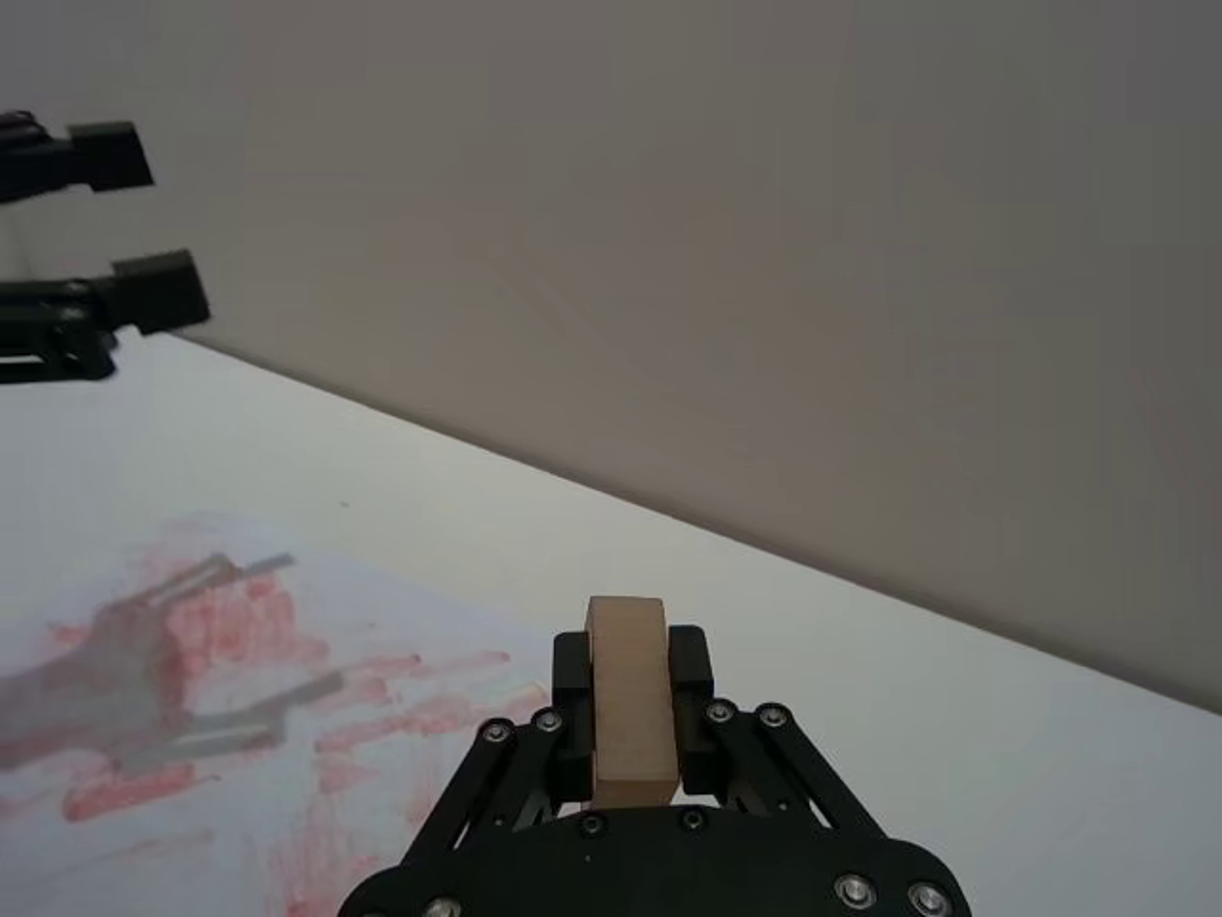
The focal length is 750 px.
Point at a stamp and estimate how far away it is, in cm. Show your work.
Location: (631, 717)
Edge pixels: (592, 702), (672, 699)
Span in pixels = sqrt((672 - 592)^2 + (702 - 699)^2) = 80 px
True span: about 1.6 cm
Depth = focal length * true span / span in pixels = 750 * 1.6 / 80 = 15.0 cm
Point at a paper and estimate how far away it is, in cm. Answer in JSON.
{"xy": [230, 650], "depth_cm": 32.4}
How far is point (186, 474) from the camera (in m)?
0.422
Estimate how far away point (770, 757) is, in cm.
13.8
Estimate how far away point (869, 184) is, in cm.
29.2
